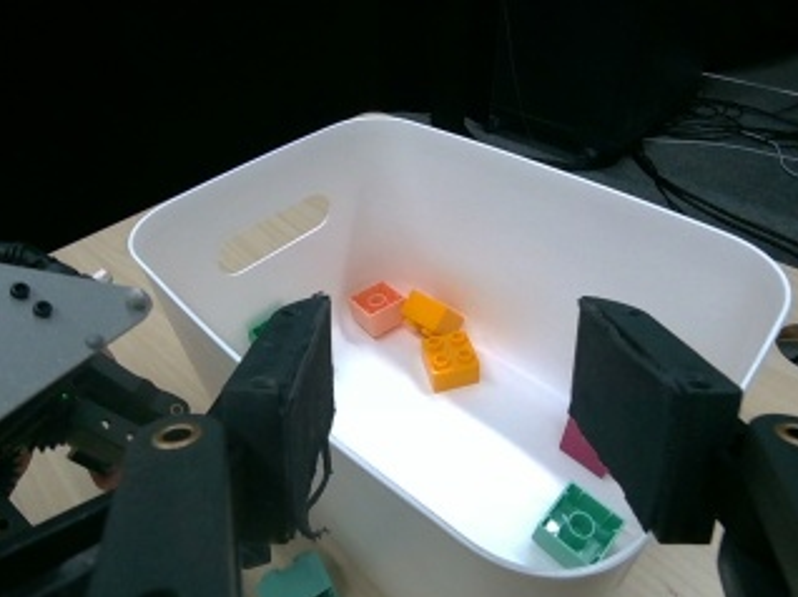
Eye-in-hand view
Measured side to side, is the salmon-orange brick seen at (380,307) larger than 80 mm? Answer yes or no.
no

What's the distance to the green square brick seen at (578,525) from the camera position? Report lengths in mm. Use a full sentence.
The green square brick seen at (578,525) appears at a camera distance of 272 mm.

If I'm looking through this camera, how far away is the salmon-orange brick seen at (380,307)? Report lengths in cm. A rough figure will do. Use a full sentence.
The camera sees the salmon-orange brick seen at (380,307) at a depth of 39 cm.

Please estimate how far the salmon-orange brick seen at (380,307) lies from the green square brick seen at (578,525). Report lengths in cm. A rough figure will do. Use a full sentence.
The distance of the salmon-orange brick seen at (380,307) from the green square brick seen at (578,525) is about 19 cm.

